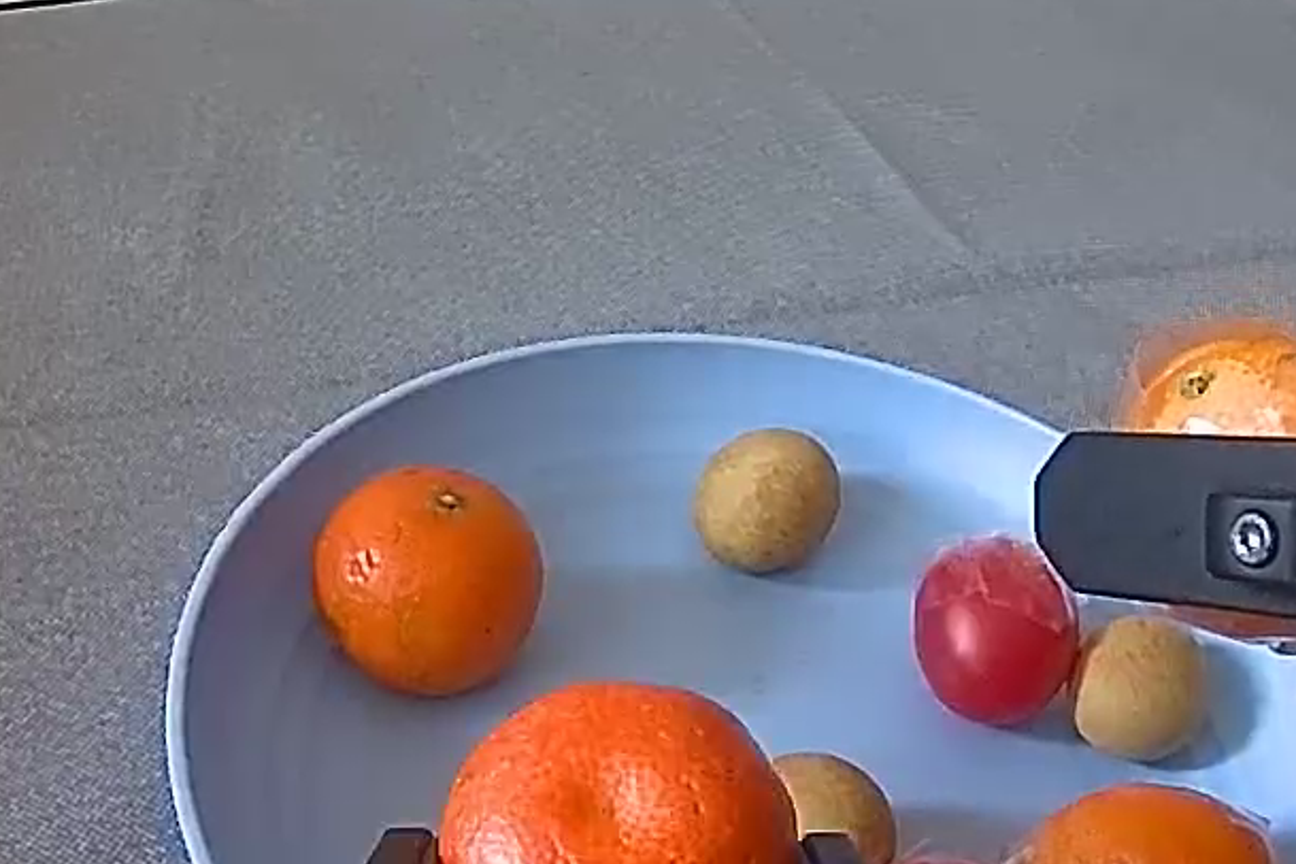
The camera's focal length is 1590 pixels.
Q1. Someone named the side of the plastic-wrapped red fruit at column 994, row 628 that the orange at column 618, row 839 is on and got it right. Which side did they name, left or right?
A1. Left

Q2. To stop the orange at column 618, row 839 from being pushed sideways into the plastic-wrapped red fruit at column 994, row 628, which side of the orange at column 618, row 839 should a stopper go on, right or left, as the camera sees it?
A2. Right

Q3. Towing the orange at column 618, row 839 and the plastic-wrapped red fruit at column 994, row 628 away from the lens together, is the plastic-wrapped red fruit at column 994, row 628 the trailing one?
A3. No

